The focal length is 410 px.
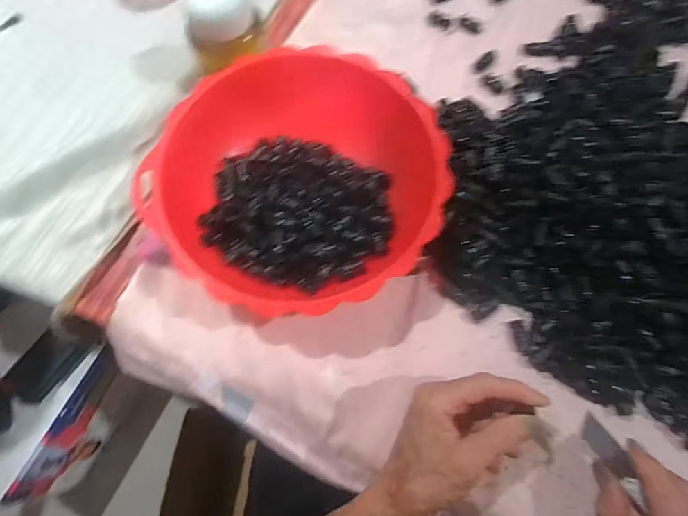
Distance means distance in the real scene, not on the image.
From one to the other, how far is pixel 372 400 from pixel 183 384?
17.2 cm

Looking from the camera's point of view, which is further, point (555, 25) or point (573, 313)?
point (555, 25)

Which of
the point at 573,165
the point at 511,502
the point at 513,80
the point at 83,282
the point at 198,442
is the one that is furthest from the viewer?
the point at 198,442

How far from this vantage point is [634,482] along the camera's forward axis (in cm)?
29.1

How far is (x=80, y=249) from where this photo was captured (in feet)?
1.317

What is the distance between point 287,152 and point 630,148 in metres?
0.316

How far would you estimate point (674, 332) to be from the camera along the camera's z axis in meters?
0.331

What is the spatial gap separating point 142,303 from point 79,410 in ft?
1.524

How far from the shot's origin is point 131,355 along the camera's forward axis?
0.375 metres

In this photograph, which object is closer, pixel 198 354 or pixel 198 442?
pixel 198 354

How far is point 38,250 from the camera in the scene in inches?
15.70

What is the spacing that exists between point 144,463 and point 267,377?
26.14 inches

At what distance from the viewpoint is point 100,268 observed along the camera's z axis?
399 millimetres

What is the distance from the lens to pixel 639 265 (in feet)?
1.095

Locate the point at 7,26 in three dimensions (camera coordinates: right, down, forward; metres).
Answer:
(-0.405, -0.278, 0.491)

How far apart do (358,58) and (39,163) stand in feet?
1.119

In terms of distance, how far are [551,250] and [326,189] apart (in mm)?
207

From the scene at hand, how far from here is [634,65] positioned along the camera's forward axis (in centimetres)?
42.9

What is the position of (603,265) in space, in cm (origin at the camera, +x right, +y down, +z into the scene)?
(21.7, 0.7, 34.2)

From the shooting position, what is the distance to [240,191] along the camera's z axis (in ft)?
1.274

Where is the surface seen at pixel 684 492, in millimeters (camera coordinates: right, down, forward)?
(226, 156, 272)

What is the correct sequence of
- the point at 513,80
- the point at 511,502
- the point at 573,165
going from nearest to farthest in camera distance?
the point at 511,502 < the point at 573,165 < the point at 513,80
